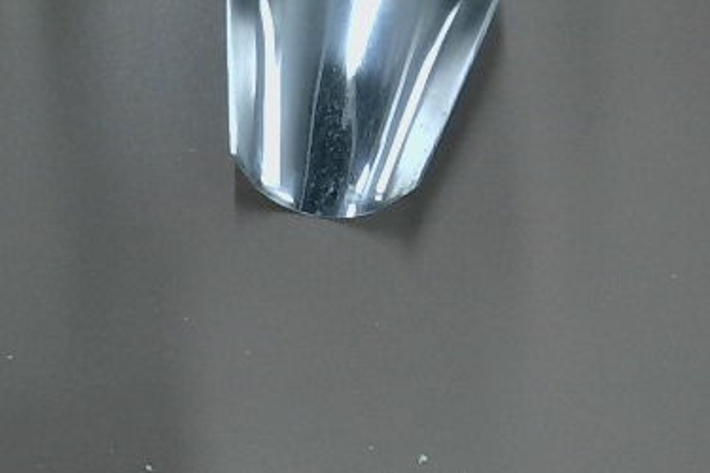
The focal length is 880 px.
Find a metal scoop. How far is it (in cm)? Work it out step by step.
Location: (360, 8)
Opposite edges: (228, 63), (470, 63)
Size in pixels = 470 - 228 = 242 px
True size: about 8.4 cm
Distance from the camera = focal length * true size / size in pixels = 880 * 8.4 / 242 = 30.5 cm
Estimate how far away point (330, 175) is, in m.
0.314
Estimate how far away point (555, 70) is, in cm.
32.3
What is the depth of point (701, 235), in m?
0.319
